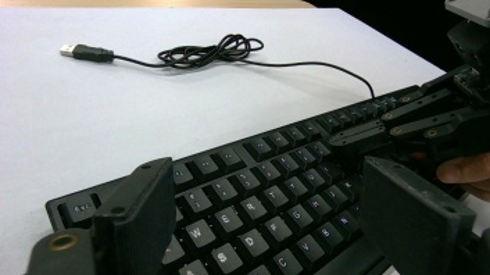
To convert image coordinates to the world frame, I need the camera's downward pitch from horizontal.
39°.
